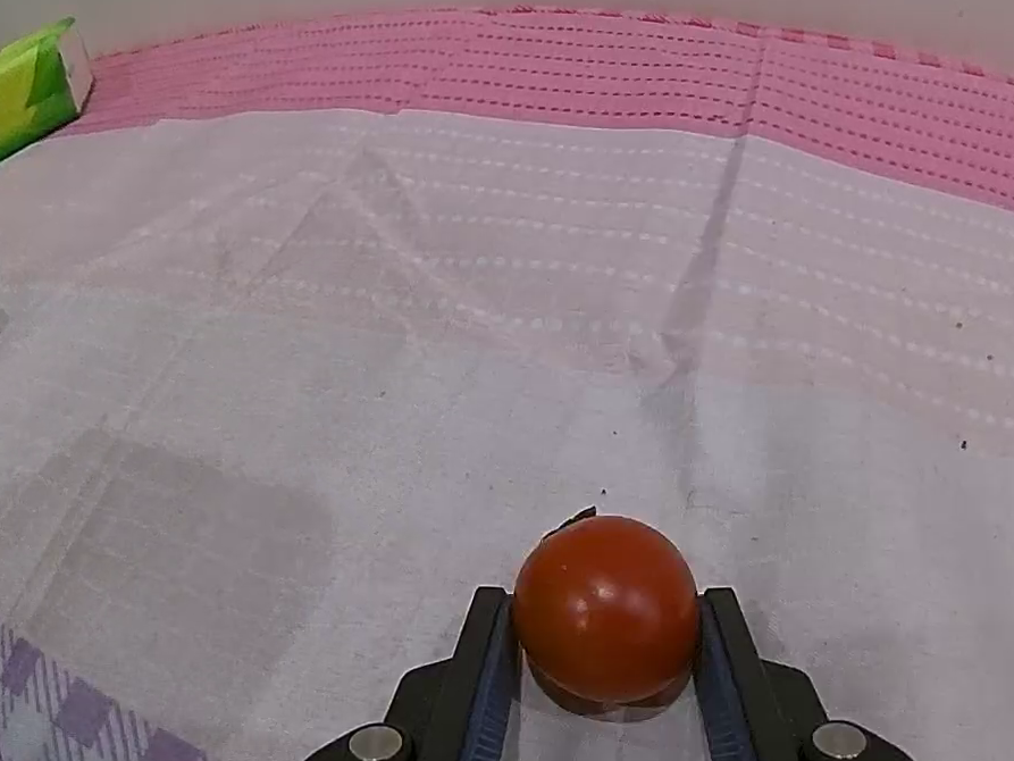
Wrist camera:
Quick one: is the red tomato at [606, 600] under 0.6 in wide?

No.

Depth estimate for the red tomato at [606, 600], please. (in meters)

0.102 m.

